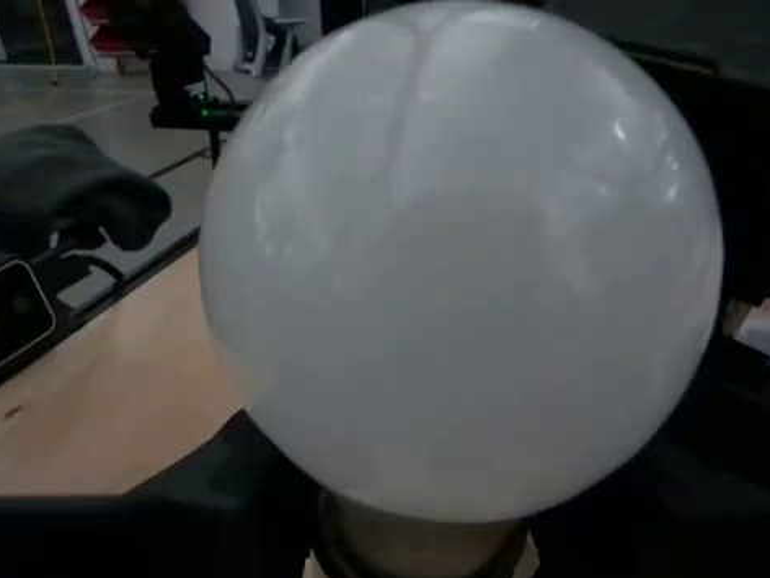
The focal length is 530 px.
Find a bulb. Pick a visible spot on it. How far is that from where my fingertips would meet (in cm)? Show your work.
Where the fingertips would meet: pixel (411, 385), depth ≈ 10.9 cm
Bulb: pixel (464, 239), depth ≈ 5.1 cm
Forward = object depth - fingertip depth = 5.1 - 10.9 = -5.8 cm
Right of the fingertips ≈ -0.1 cm
Down from the fingertips ≈ -2.4 cm
Total distance = √(forward² + right² + down²) = √((-5.8)² + (-0.1)² + (-2.4)²) = 6.3 cm
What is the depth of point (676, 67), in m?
0.084
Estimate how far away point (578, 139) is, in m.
0.052
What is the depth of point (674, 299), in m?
0.053
